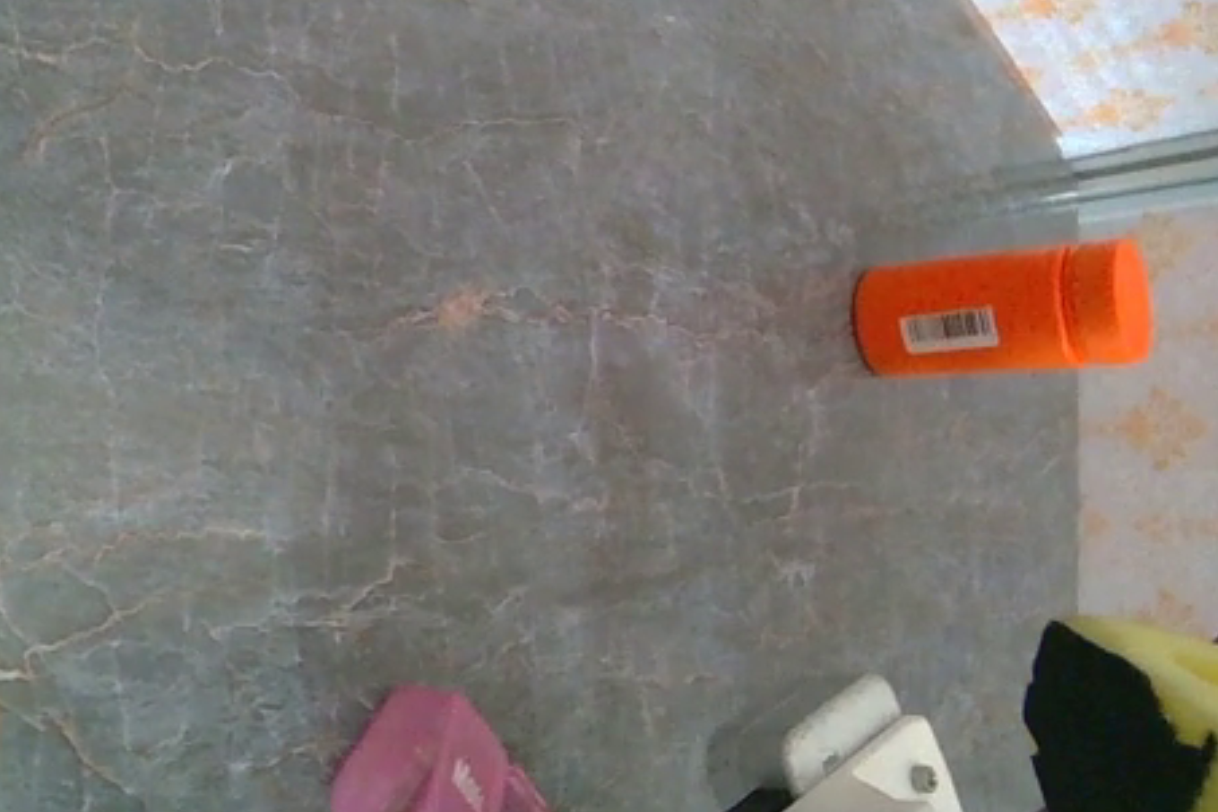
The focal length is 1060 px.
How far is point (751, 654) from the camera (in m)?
0.391
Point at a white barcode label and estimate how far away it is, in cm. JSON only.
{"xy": [961, 329], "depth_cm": 44.7}
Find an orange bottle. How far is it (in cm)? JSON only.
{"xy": [1060, 307], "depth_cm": 42.0}
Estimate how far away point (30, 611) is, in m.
0.209
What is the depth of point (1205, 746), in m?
0.069
